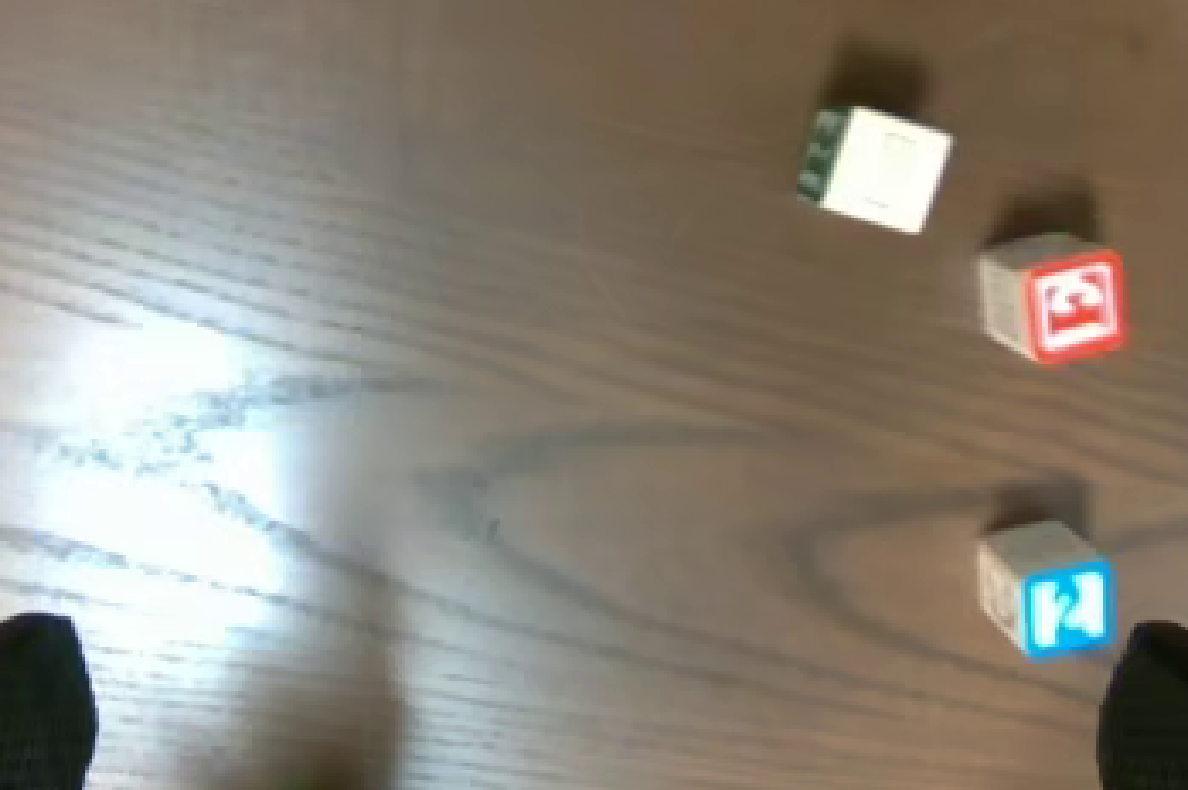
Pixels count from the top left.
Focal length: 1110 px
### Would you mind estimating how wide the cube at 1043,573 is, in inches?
1.7 in.

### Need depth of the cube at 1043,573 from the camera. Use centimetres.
34.8 cm.

